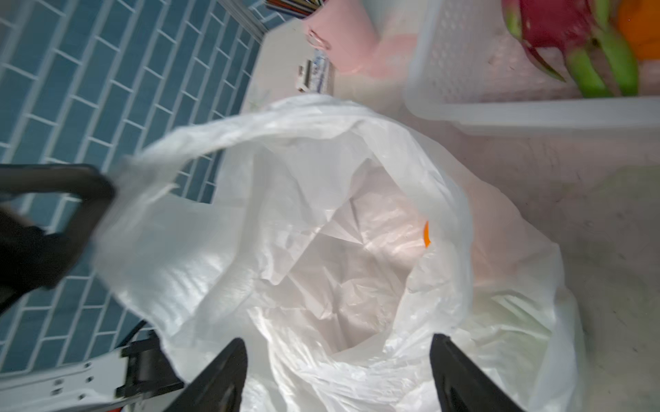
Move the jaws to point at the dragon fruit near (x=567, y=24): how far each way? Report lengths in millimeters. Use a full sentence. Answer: Move 211 mm to the right and 138 mm up to align with the dragon fruit near (x=567, y=24).
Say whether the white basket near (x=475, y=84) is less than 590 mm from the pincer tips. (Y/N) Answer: Y
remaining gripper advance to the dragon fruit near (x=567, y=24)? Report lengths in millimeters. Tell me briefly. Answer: I'd say 196 mm.
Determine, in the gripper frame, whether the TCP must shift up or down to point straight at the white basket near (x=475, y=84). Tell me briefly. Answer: It's up.
